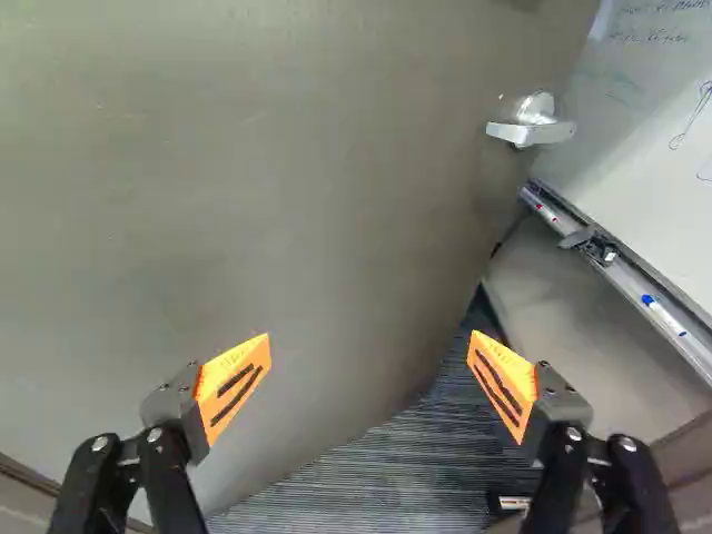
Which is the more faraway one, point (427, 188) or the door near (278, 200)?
Point (427, 188) is deeper.
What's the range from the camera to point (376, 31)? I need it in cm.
Roughly 26cm from the viewpoint.
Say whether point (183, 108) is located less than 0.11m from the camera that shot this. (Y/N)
N.
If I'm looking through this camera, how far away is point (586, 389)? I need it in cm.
About 92cm.
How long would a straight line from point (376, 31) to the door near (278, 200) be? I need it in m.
Looks like 0.20m.
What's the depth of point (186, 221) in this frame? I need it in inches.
I'd say 11in.
